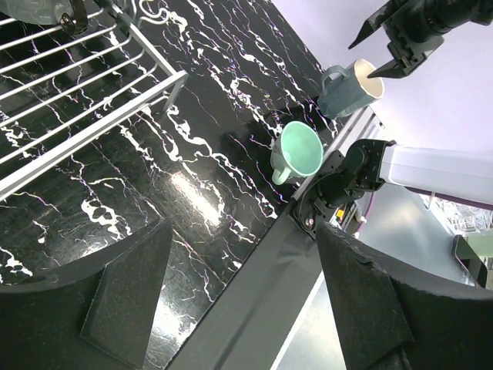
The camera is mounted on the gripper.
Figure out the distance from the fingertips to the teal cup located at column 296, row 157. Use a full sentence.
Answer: The gap from the gripper tips to the teal cup located at column 296, row 157 is around 15.1 inches.
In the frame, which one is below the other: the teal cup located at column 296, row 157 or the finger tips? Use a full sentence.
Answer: The finger tips appear below the teal cup located at column 296, row 157 in the frame.
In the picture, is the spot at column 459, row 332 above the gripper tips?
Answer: No.
